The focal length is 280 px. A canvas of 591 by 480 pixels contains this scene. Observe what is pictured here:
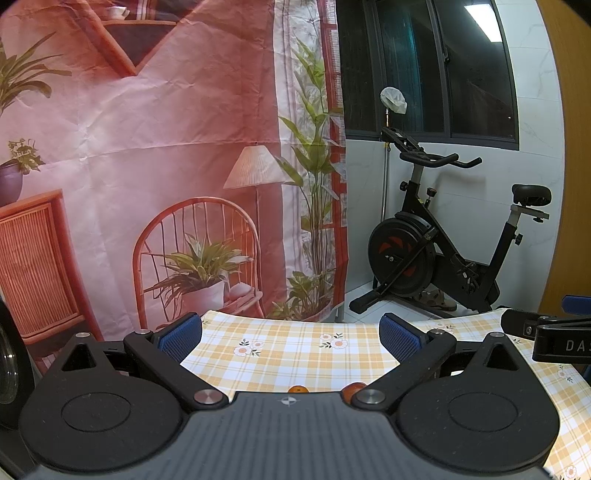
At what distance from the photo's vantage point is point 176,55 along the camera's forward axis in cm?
52.5

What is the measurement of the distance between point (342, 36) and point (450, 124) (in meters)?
0.977

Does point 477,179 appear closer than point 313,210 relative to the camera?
No

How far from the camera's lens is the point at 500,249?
3.263 ft

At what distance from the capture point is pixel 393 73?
1632 mm

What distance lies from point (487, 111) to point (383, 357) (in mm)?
1581

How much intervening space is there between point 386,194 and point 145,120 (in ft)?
5.273

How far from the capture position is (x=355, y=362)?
516mm

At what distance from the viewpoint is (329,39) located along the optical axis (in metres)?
0.902

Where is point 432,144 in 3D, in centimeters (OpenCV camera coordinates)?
(86.8, -63.5, 142.3)

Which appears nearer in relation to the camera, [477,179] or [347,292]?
[477,179]

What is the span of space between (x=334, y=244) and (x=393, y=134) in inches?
27.92

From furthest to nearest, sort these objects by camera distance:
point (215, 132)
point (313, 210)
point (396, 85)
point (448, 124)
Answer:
point (396, 85), point (448, 124), point (313, 210), point (215, 132)

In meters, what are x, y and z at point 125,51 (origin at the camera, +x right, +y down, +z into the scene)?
(-0.381, -0.461, 0.430)

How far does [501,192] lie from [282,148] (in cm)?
119.3

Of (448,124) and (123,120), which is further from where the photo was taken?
(448,124)

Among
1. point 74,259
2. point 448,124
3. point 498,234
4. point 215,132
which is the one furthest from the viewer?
point 448,124

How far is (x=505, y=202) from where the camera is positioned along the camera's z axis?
3.684 feet

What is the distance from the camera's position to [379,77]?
1.657 meters

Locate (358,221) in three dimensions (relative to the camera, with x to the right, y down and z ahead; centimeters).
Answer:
(43.5, -17.6, 168.9)

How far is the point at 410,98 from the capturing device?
1.616 metres

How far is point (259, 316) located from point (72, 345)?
0.875m

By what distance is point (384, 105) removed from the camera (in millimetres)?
1638
